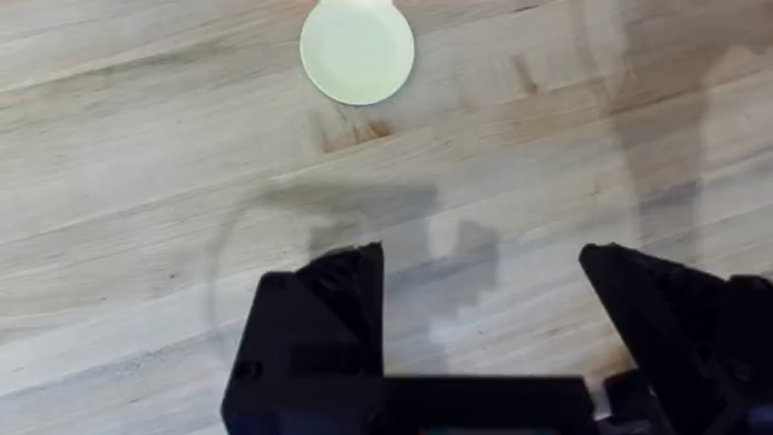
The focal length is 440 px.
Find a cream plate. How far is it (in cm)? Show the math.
Position in the image: (356, 48)
Edges: (300, 53), (414, 53)
Span in the image = 414 − 300 = 114 px
Real span ≈ 11.5 cm
Distance = focal length × real span ÷ span in the image = 440 × 11.5 ÷ 114 = 44.4 cm
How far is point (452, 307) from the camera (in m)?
0.46
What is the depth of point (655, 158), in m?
0.48
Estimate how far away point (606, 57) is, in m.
0.48
